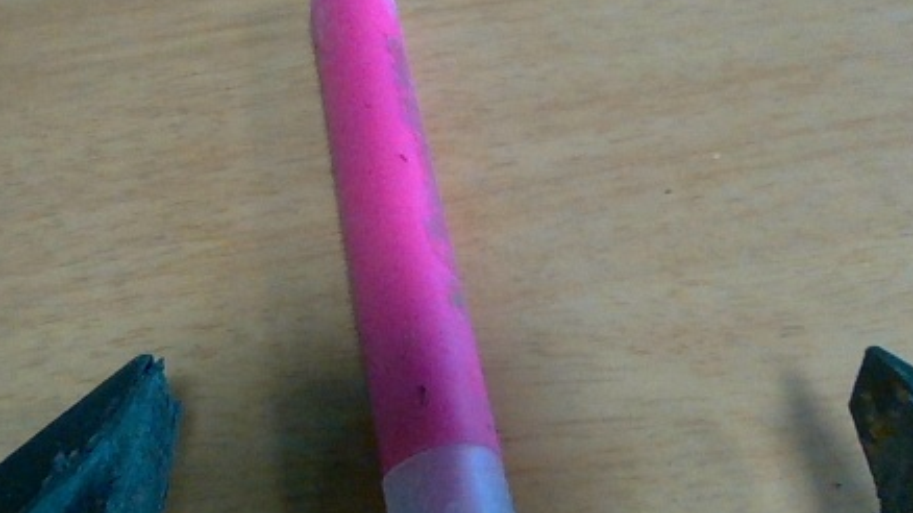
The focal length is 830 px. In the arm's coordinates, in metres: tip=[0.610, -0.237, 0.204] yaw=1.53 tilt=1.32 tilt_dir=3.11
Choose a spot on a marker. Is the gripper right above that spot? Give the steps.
Marker: pixel (403, 255)
Spot straight below the gripper: (491, 415)
Error right in the image: about -0.012 m
Error up in the image: about 0.024 m
Image right, in the arm's axes = (cos(yaw), sin(yaw)) = (cos(1.53), sin(1.53)) = (0.041, 0.999)
Image up, in the arm's axes = (-sin(yaw), cos(yaw)) = (-0.999, 0.041)
Move = error right * image right + error up * image up = -0.012 * (0.041, 0.999) + 0.024 * (-0.999, 0.041) = (-0.024, -0.011) m
New position = tip + move = (0.610, -0.237) + (-0.024, -0.011) = (0.586, -0.248) m
Length of the move = sqrt((-0.024)^2 + (-0.011)^2) = 0.026 m
Lined up (within 0.02 m)? 0.026 >= 0.02, so no
